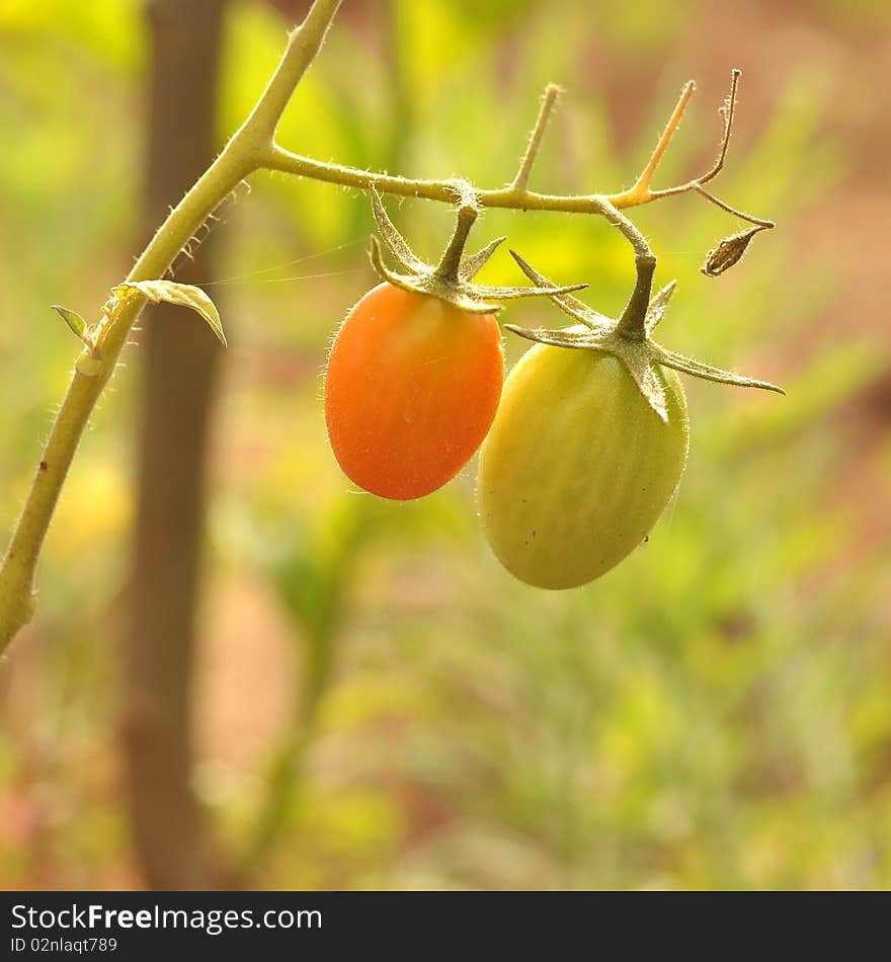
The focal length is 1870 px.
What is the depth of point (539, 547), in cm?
34.2
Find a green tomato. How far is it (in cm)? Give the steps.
Pixel: (577, 466)
Edges: (533, 583), (616, 358)
Size in the image = sqrt((616 - 533)**2 + (583 - 358)**2) = 240 px
Real size ~ 4.3 cm
Depth = focal length * real size / size in the image = 1870 * 4.3 / 240 = 33.5 cm
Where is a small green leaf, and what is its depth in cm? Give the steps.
Pixel: (174, 298)
Edges: (119, 284), (219, 314)
Size in the image = sqrt((219 - 119)**2 + (314 - 284)**2) = 104 px
Real size ~ 1.7 cm
Depth = focal length * real size / size in the image = 1870 * 1.7 / 104 = 30.6 cm
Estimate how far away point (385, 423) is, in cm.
32.8
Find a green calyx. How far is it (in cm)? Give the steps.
Pixel: (629, 335)
Edges: (511, 254), (785, 392)
Size in the image = sqrt((785 - 511)**2 + (392 - 254)**2) = 307 px
Real size ~ 5.5 cm
Depth = focal length * real size / size in the image = 1870 * 5.5 / 307 = 33.5 cm
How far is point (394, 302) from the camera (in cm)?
32.7
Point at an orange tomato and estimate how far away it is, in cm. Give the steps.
Pixel: (410, 391)
Edges: (384, 496), (434, 298)
Size in the image = sqrt((434 - 384)**2 + (496 - 298)**2) = 204 px
Real size ~ 3.6 cm
Depth = focal length * real size / size in the image = 1870 * 3.6 / 204 = 33.0 cm
